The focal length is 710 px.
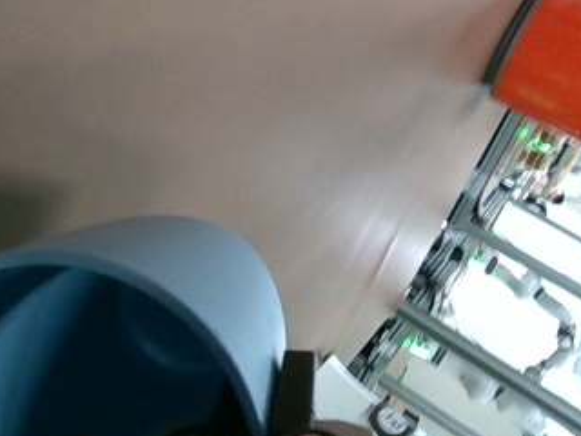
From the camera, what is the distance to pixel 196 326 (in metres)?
0.132

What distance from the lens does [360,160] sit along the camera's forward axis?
55.0cm

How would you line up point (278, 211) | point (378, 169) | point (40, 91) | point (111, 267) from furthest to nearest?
1. point (378, 169)
2. point (278, 211)
3. point (40, 91)
4. point (111, 267)

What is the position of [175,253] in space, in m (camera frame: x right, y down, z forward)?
(-0.025, 0.007, 0.155)

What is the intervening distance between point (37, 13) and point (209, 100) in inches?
4.34

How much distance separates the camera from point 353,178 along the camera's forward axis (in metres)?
0.566

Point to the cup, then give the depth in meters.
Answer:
(93, 344), 0.217 meters

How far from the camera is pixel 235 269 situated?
16.8cm

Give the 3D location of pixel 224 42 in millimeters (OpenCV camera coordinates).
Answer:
(-25, -66, 262)

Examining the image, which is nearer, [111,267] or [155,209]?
[111,267]

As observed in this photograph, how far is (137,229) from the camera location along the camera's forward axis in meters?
0.168

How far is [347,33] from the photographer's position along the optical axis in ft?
1.216

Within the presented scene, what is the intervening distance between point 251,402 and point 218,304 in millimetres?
24

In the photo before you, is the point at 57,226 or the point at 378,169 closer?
the point at 57,226

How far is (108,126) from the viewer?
0.228 meters

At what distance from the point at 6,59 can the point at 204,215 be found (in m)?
0.173

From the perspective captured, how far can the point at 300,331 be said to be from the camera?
2.352ft

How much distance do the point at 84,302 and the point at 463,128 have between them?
2.726 feet
